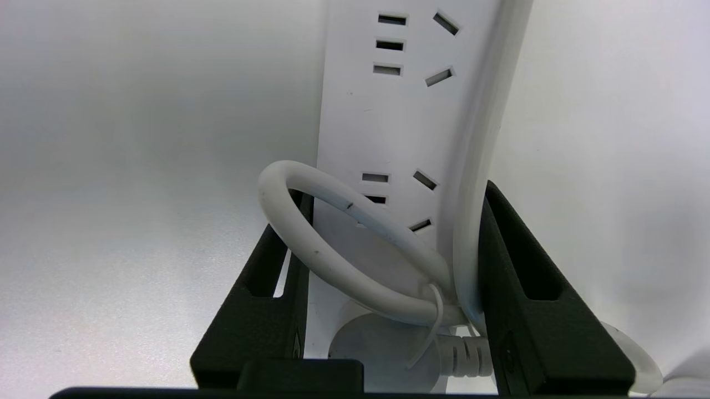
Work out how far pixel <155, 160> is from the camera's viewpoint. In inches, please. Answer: 4.9 in.
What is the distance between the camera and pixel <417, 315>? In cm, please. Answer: Close to 10.4 cm.
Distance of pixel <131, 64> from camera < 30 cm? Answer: Yes.
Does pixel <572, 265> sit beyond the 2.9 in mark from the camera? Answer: Yes.
